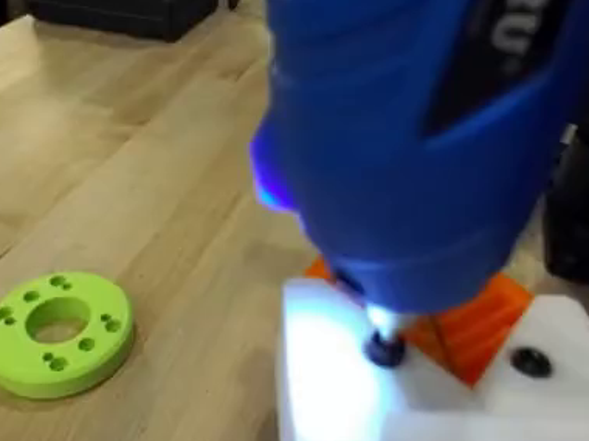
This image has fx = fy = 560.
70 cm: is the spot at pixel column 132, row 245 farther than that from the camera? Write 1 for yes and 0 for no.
0
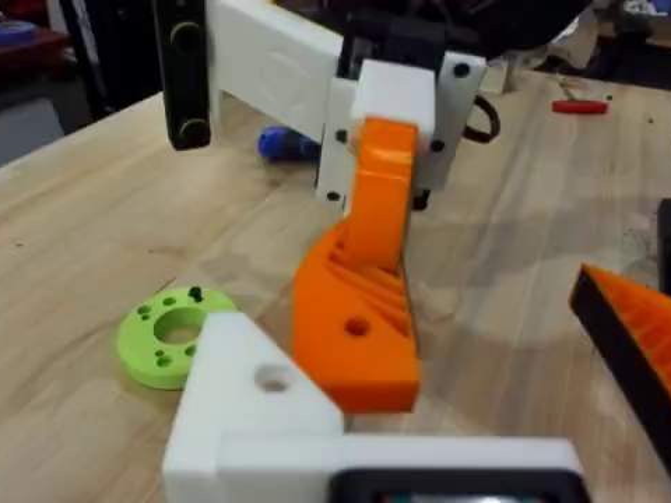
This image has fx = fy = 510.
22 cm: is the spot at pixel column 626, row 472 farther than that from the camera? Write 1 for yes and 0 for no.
1
